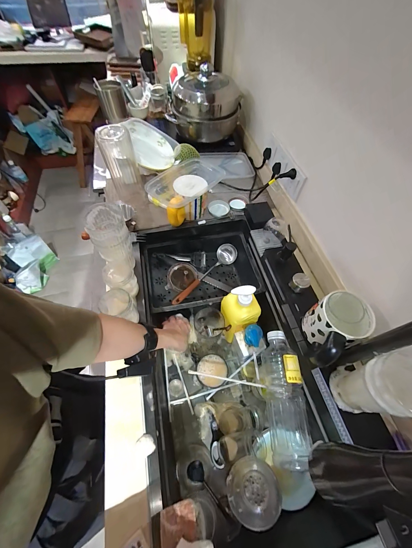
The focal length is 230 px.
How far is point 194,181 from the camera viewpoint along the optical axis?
647mm

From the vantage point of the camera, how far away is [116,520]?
37.7cm

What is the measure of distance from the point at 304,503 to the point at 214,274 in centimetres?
59.3

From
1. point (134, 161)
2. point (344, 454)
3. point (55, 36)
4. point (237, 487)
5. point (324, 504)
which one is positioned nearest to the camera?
point (344, 454)

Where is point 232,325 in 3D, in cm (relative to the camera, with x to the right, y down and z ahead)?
(6.5, 12.7, 56.2)

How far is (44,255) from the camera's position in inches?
57.06

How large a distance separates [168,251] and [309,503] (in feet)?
2.351

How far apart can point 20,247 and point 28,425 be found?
141.9 cm

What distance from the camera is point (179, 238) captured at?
70.9 centimetres

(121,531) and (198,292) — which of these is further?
(198,292)

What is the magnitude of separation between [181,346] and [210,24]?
119.1 centimetres

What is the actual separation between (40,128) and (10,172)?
483mm

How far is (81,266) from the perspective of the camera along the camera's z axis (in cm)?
159.4

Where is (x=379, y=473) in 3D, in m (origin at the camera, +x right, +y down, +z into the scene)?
(0.149, 0.172, 0.195)

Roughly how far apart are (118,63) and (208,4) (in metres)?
0.718

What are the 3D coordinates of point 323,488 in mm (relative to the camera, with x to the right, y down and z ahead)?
(127, 232, 246)

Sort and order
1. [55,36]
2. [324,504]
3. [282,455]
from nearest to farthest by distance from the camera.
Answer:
[282,455] < [324,504] < [55,36]

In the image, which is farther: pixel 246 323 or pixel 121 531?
pixel 246 323

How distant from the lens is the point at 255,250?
675 millimetres

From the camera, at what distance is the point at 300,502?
503 millimetres

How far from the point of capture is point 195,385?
0.655 meters

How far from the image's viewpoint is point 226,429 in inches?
24.06

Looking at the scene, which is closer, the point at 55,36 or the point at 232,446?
the point at 232,446
